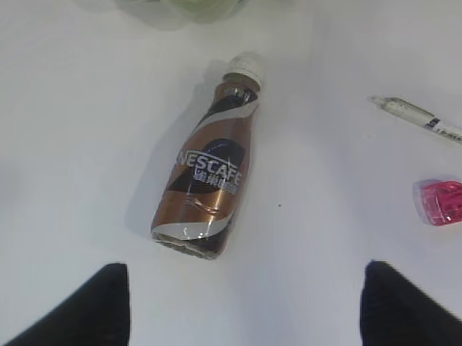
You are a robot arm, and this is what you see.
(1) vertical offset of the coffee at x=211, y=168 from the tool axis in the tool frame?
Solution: 5.1 cm down
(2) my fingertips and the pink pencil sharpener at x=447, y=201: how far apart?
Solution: 34.8 cm
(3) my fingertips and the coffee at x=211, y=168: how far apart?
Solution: 23.3 cm
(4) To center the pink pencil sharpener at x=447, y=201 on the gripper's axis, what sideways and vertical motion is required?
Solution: 17.9 cm right; 10.3 cm down
